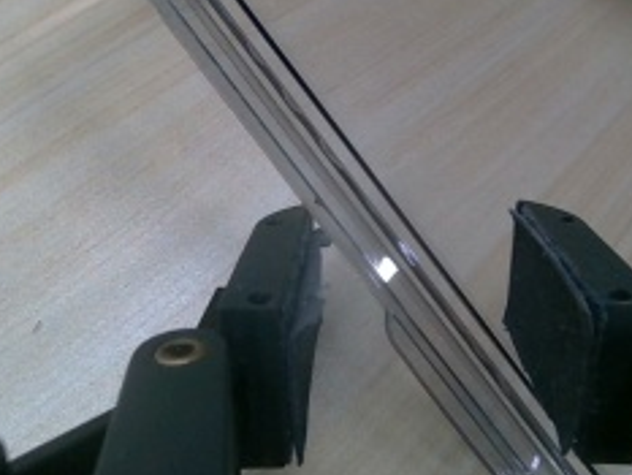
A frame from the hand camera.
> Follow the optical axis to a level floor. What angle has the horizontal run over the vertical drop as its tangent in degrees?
23
